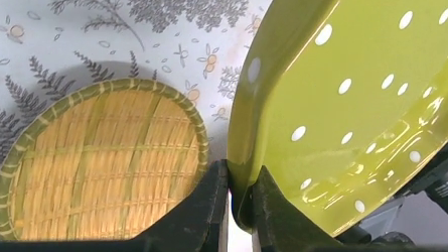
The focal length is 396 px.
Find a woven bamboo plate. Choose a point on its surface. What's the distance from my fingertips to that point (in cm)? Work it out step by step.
Where the fingertips would meet: at (239, 170), depth ≈ 14.9 cm
Woven bamboo plate: at (96, 164), depth ≈ 31.5 cm
Forward = object depth − fingertip depth = 31.5 − 14.9 = 16.6 cm
Right of the fingertips ≈ -11.7 cm
Down from the fingertips ≈ 1.6 cm
Distance = √(forward² + right² + down²) = √(16.6² + (-11.7)² + 1.6²) = 20.4 cm
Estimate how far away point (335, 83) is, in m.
0.153
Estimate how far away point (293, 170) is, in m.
0.175
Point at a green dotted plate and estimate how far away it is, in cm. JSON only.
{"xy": [393, 57], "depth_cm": 17.1}
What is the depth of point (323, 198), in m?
0.213
